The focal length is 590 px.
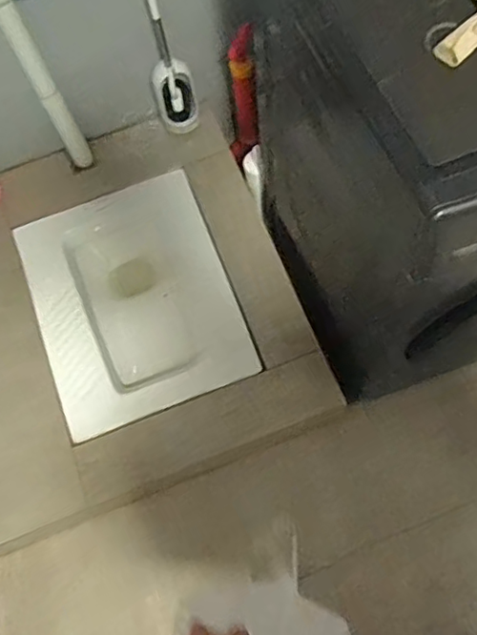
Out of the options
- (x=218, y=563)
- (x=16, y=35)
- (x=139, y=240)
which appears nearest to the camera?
(x=16, y=35)

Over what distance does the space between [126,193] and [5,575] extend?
0.95 m

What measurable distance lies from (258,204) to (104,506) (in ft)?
2.57

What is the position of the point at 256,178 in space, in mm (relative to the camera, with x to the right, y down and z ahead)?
(43, -340, 1437)

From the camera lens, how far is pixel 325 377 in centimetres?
133.4

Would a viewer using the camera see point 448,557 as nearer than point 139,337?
Yes

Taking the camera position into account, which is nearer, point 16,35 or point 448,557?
point 16,35

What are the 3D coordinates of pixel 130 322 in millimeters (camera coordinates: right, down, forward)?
(-276, 13, 1503)

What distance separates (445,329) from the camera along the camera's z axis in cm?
100.7

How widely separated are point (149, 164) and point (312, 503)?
3.252ft

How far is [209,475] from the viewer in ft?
4.31

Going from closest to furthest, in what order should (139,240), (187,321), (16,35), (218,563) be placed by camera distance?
1. (16,35)
2. (218,563)
3. (187,321)
4. (139,240)

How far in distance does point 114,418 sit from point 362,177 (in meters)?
0.75

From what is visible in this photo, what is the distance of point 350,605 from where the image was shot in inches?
48.94

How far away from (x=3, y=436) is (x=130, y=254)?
0.56m

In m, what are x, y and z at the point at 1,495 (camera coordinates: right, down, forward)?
(-0.510, 0.382, 1.280)

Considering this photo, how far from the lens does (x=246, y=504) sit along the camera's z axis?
4.265 feet

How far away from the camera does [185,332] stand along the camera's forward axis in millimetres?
1394

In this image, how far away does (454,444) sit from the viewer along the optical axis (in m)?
1.37

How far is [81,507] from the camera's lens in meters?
1.28

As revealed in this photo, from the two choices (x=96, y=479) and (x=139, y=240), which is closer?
(x=96, y=479)

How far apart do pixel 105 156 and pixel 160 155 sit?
0.15 m

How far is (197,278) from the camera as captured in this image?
1461 millimetres
